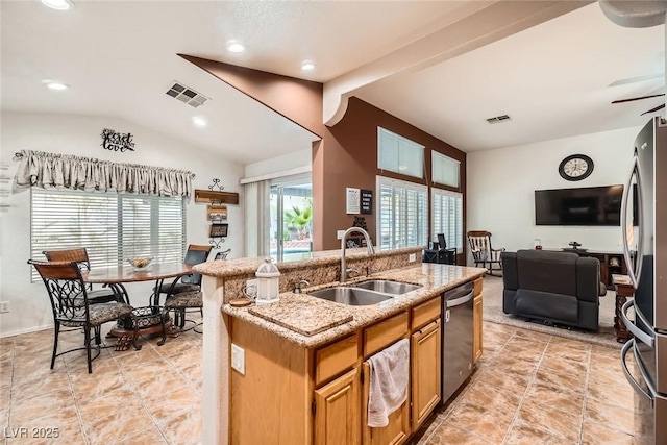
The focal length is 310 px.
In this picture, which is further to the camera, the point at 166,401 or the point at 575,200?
the point at 575,200

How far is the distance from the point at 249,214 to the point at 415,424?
15.6ft

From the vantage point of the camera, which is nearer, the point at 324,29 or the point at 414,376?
the point at 414,376

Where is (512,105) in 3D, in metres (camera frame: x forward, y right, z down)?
(4.60, 2.65, -1.73)

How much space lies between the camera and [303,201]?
18.4ft

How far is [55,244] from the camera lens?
13.2 ft

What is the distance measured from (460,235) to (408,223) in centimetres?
256

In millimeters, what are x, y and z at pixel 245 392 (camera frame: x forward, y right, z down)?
(1498, -425, 820)

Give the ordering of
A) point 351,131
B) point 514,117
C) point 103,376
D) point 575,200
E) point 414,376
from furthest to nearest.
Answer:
point 575,200 > point 514,117 > point 351,131 > point 103,376 > point 414,376

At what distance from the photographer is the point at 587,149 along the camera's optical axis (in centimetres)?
621

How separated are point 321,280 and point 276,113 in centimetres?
217

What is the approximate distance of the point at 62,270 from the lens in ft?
8.98

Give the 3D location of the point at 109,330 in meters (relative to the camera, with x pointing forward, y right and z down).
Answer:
(3.68, -2.65, 1.28)

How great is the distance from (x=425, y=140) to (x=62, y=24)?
531 cm

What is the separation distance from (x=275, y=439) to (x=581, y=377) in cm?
270

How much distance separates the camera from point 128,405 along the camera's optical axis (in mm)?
2277

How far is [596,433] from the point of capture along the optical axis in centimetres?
196

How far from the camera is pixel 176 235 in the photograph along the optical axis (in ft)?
16.8

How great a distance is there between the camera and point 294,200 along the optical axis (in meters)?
5.58

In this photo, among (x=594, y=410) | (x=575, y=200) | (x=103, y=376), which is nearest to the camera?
(x=594, y=410)

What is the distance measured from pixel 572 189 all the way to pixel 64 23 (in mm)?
7919

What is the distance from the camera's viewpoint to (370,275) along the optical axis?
2.47 m

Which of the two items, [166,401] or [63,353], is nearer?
[166,401]
